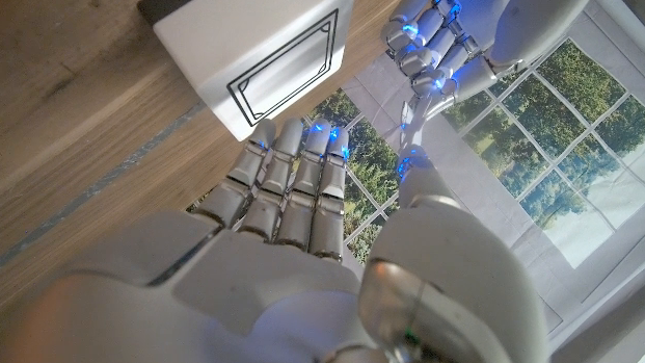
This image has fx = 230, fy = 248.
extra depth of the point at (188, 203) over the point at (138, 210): 4.7 inches
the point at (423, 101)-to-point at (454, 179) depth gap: 14.9 inches
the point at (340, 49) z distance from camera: 10.7 inches
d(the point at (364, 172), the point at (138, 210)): 18.1 inches
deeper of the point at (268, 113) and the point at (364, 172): the point at (364, 172)
